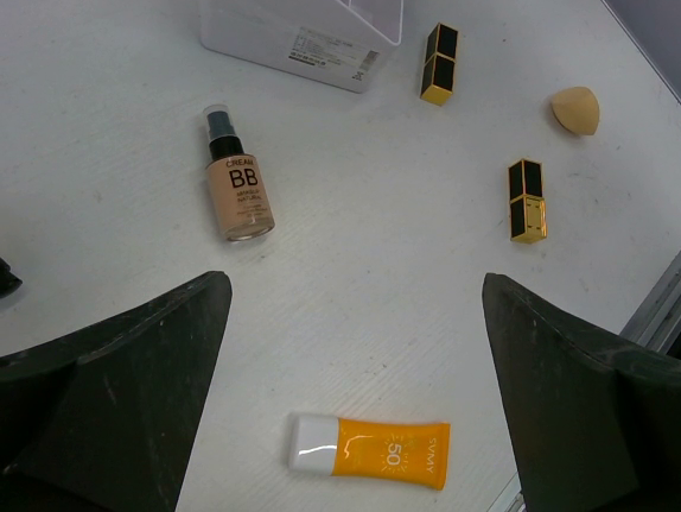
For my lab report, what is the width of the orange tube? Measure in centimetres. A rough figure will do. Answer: The orange tube: about 3 centimetres.
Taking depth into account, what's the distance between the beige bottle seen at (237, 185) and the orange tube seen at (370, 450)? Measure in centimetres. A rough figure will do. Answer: 20 centimetres or so.
